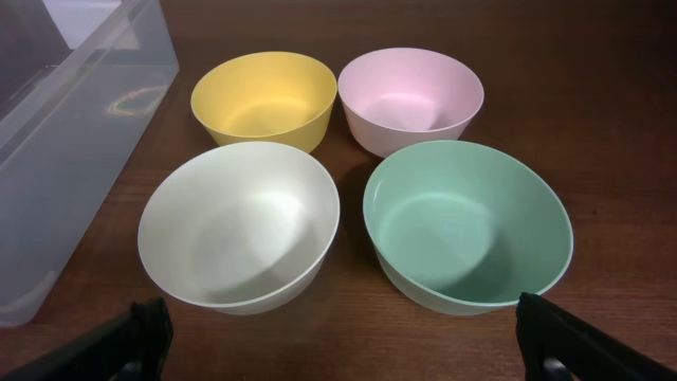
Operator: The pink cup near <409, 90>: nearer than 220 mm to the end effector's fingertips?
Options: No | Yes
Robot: No
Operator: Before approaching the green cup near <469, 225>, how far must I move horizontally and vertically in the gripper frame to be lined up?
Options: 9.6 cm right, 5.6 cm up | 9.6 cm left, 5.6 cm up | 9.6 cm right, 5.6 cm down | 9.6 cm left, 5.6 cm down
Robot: 9.6 cm right, 5.6 cm down
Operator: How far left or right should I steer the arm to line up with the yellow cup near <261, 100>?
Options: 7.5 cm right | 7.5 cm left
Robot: 7.5 cm left
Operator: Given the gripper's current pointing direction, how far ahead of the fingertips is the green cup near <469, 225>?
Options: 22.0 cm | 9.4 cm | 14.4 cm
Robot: 14.4 cm
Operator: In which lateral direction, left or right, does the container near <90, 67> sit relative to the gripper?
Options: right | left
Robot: left
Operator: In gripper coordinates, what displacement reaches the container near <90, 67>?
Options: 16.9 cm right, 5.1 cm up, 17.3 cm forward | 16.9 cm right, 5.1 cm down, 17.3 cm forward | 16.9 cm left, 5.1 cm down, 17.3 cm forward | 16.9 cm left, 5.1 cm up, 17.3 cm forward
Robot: 16.9 cm left, 5.1 cm up, 17.3 cm forward
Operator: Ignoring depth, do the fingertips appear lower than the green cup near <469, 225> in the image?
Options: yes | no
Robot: yes
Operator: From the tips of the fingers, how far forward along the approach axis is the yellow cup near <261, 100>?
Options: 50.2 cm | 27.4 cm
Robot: 27.4 cm
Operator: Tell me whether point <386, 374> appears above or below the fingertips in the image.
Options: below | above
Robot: below
